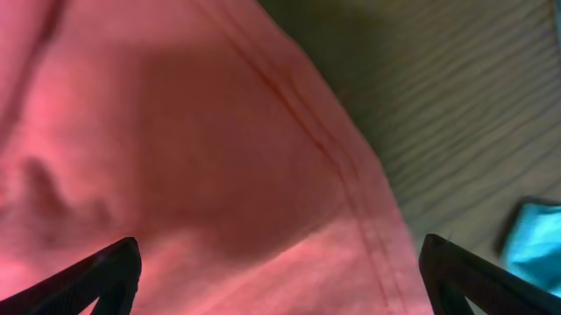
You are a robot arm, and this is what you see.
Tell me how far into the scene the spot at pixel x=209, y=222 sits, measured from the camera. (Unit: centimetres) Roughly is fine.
I'd say 12 centimetres.
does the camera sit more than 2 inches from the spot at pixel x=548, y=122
Yes
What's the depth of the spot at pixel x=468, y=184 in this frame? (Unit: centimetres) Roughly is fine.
I'd say 12 centimetres.
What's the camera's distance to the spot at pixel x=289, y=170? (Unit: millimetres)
Roughly 121 millimetres from the viewpoint.
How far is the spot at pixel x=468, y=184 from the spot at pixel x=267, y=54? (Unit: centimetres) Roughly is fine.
10 centimetres
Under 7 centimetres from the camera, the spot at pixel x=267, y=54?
No
